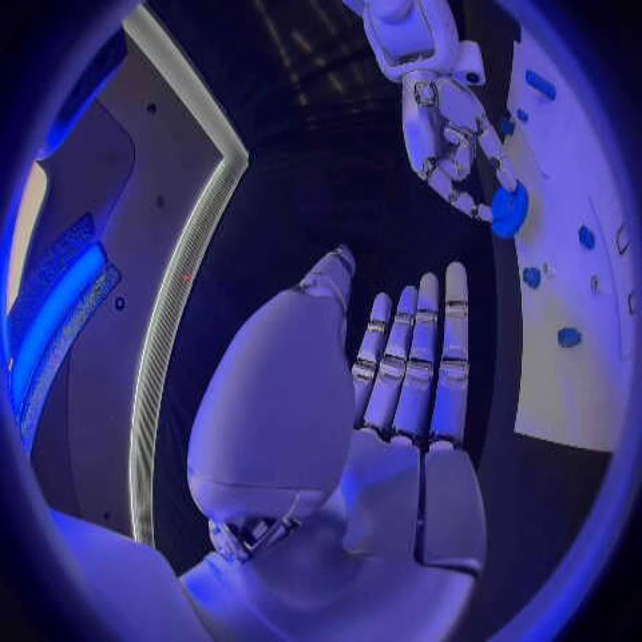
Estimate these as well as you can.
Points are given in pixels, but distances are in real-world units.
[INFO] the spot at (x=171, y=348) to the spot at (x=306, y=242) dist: 1067 mm.
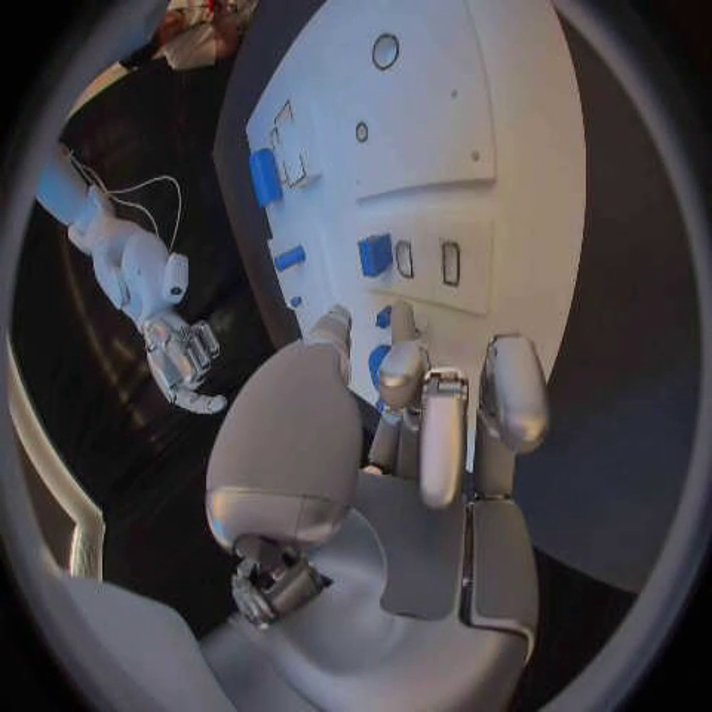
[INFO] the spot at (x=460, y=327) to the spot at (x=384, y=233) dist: 82 mm.
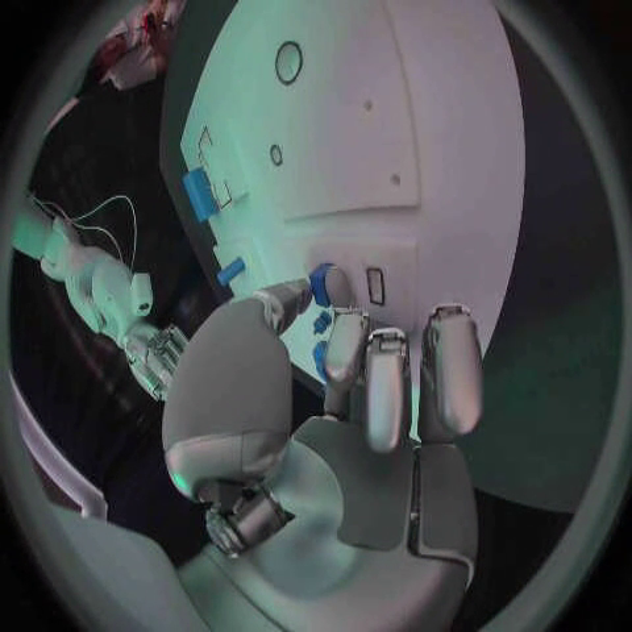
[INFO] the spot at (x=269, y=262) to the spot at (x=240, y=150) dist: 98 mm.
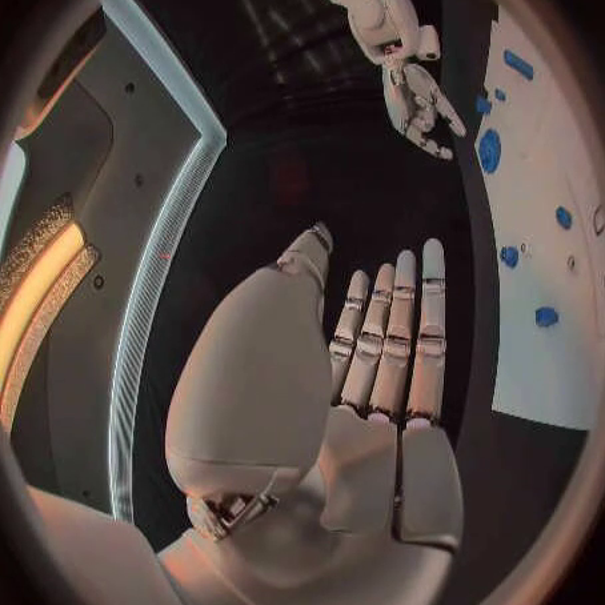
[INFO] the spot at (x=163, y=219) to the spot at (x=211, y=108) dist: 884 mm.
